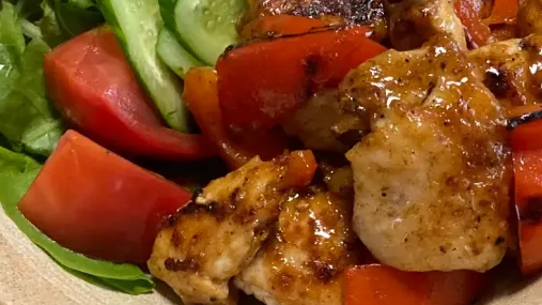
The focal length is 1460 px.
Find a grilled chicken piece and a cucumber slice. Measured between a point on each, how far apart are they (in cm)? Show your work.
Grilled chicken piece: at (431, 165), depth ≈ 33.4 cm
Cucumber slice: at (138, 15), depth ≈ 36.1 cm
Gap across the image ≈ 8.3 cm
Depth gap = 36.1 − 33.4 = 2.7 cm
Distance = √(gap across the image² + depth gap²) = √(8.3² + 2.7²) = 8.7 cm
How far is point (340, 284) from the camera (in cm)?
34.3
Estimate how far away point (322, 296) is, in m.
0.341
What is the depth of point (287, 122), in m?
0.359
